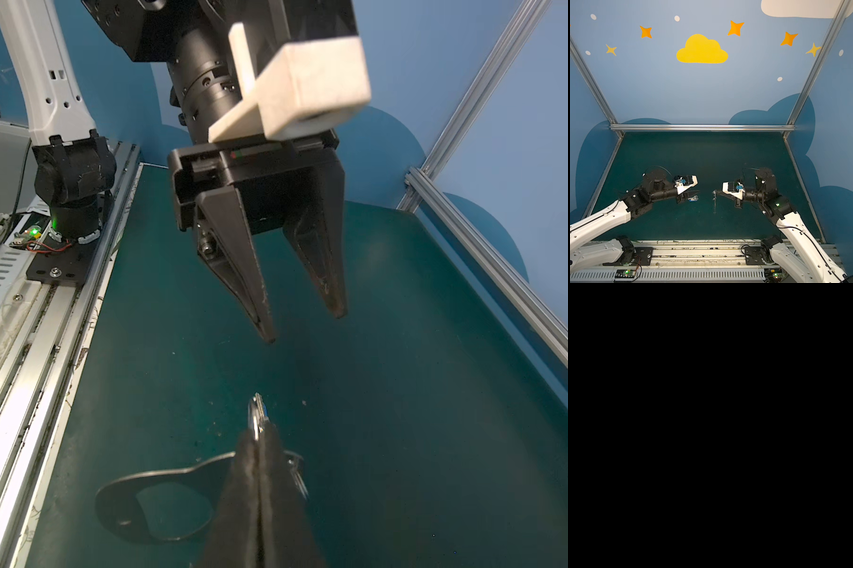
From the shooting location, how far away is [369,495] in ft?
1.201

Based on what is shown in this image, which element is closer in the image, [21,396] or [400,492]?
[21,396]

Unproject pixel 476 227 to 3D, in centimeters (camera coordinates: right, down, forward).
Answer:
(40.1, -11.4, 71.4)

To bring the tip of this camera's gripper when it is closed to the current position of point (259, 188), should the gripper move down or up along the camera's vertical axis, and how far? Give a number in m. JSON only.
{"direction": "up", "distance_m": 0.094}

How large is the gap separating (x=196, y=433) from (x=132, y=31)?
1.107 feet

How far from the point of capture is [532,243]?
0.642 m

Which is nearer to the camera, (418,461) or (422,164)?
(418,461)

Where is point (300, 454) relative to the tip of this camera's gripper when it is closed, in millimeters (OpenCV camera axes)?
(27, 130, 271)

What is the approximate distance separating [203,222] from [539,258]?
26.62 inches

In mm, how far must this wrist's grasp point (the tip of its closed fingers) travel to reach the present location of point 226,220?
102

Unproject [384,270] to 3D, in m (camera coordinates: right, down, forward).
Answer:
(0.198, -0.028, 0.667)

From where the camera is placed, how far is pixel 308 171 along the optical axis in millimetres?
184

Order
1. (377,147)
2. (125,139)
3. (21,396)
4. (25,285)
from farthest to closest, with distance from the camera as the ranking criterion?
(377,147) > (125,139) > (25,285) > (21,396)

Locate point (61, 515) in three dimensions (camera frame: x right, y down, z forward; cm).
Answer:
(-18.7, 18.1, 26.3)

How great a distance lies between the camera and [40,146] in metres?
0.330

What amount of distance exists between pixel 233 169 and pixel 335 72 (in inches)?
3.25

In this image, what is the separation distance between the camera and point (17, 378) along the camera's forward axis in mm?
313

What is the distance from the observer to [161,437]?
12.87 inches

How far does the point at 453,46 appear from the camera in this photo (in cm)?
68.7

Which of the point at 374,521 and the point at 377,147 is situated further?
the point at 377,147

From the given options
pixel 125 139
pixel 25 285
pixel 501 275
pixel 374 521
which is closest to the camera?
pixel 374 521

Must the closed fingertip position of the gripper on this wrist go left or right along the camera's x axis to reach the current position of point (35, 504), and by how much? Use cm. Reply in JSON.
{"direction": "left", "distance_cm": 19.9}

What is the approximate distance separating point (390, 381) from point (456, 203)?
51.6 cm

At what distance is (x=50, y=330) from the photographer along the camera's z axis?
1.164 feet

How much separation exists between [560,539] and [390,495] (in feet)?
0.663

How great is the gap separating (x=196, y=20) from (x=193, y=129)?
0.207 feet

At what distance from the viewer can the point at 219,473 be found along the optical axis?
0.325 meters
